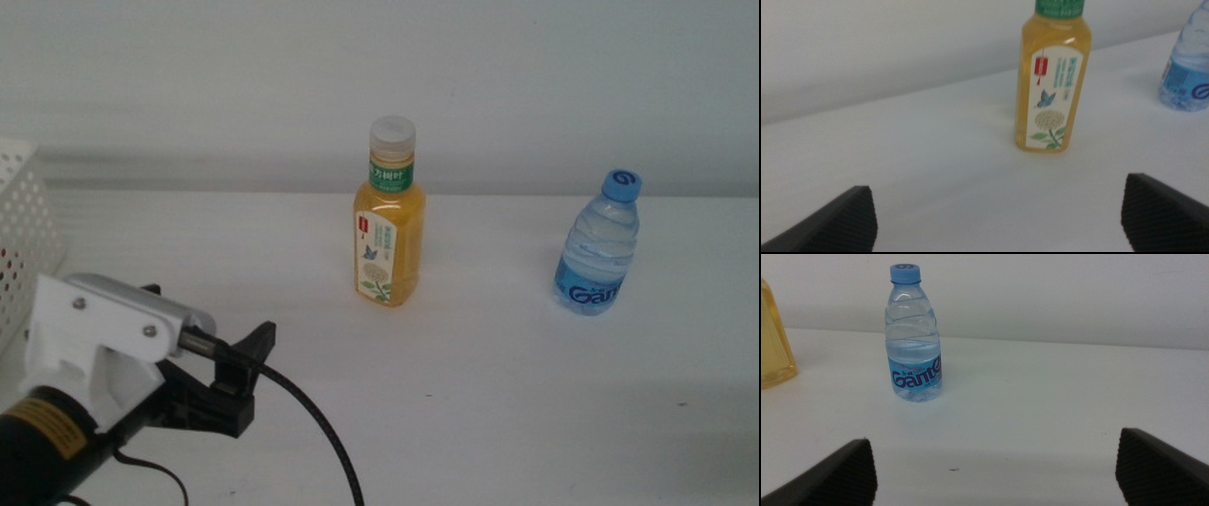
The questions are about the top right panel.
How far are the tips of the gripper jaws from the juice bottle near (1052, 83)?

About 19.1 cm from the juice bottle near (1052, 83).

